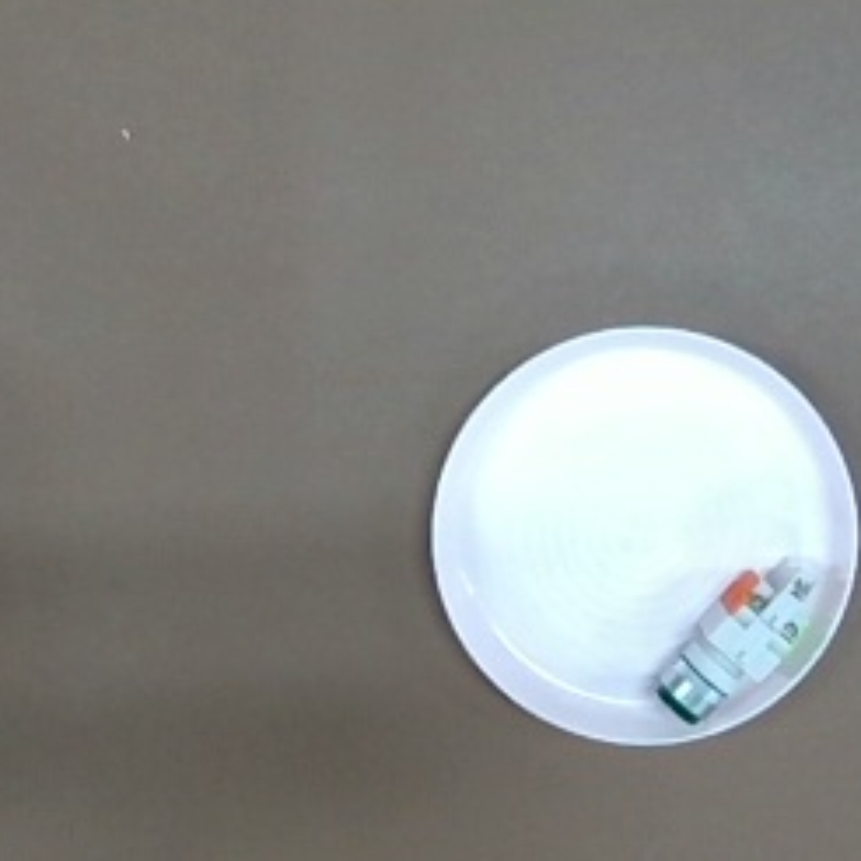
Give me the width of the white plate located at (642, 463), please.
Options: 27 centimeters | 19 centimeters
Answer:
19 centimeters
